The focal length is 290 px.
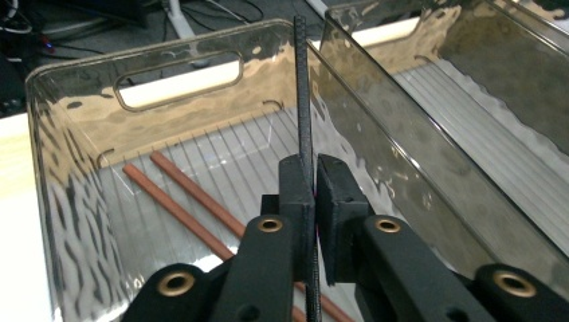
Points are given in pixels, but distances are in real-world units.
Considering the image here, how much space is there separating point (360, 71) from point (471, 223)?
11.2cm

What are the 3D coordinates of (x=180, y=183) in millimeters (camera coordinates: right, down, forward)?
(-71, 15, 199)

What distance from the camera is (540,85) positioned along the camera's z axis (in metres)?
0.236

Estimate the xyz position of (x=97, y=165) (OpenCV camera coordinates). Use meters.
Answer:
(-0.131, 0.003, 0.202)

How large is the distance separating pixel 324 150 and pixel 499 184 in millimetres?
147

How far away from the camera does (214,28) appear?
4.599 ft

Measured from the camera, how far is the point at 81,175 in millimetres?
166

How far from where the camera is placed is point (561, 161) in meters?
0.245

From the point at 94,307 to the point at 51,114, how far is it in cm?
10.3

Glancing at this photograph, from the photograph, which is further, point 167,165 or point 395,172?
point 167,165

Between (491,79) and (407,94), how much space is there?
164 mm

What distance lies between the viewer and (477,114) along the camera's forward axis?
0.899ft

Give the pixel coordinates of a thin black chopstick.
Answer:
(303,101)

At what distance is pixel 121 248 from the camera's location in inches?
6.88

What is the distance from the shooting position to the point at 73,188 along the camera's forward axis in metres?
0.146

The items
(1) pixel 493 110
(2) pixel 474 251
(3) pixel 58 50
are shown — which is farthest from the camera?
(3) pixel 58 50

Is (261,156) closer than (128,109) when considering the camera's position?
No

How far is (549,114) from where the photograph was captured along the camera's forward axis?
0.239 meters
